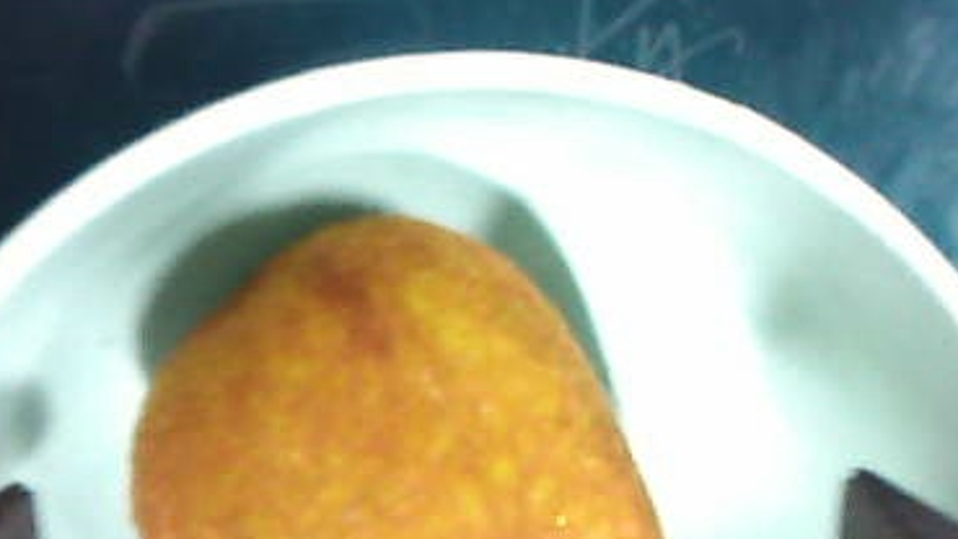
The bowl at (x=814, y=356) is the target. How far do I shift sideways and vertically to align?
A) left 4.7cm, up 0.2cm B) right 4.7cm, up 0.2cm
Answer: B) right 4.7cm, up 0.2cm
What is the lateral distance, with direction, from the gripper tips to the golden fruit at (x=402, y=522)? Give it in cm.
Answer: Left 0.5cm.
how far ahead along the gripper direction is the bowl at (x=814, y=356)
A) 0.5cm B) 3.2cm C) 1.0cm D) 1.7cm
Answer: B) 3.2cm
